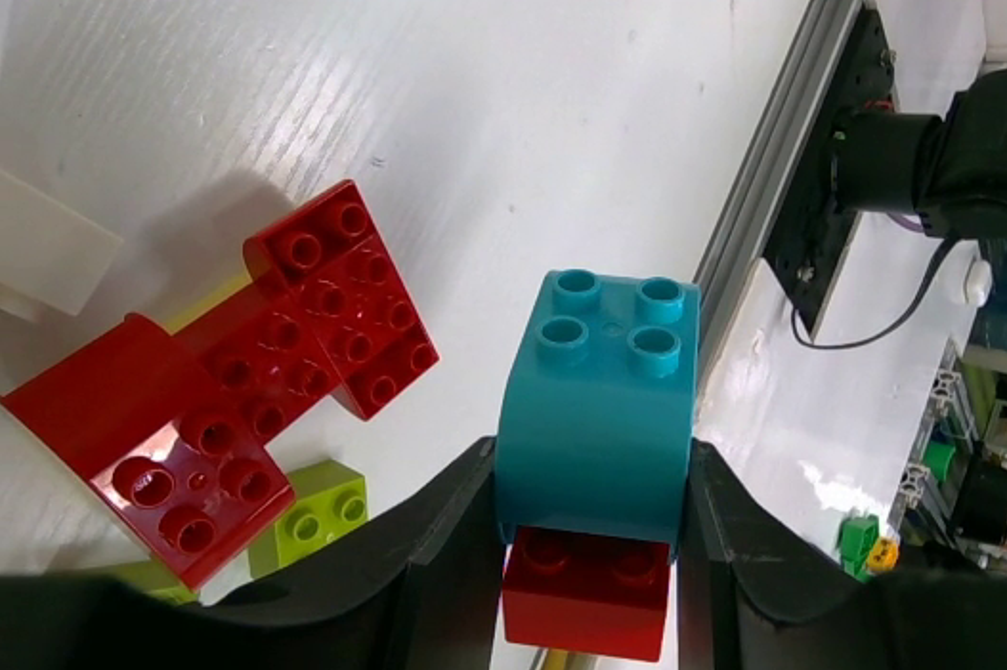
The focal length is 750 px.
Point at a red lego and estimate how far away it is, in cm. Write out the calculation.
Position in the image: (136, 417)
Opposite edges: (73, 356), (253, 535)
Size in the image = sqrt((253 - 73)^2 + (535 - 356)^2) = 254 px
True size: about 5.5 cm
Distance = focal length * true size / size in the image = 750 * 5.5 / 254 = 16.2 cm
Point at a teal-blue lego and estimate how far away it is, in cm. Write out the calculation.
Position in the image: (599, 401)
Opposite edges: (505, 401), (692, 421)
Size in the image = sqrt((692 - 505)^2 + (421 - 401)^2) = 188 px
True size: about 3.1 cm
Distance = focal length * true size / size in the image = 750 * 3.1 / 188 = 12.4 cm
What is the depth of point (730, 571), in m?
0.082
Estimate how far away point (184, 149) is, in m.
0.192
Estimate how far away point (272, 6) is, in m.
0.202
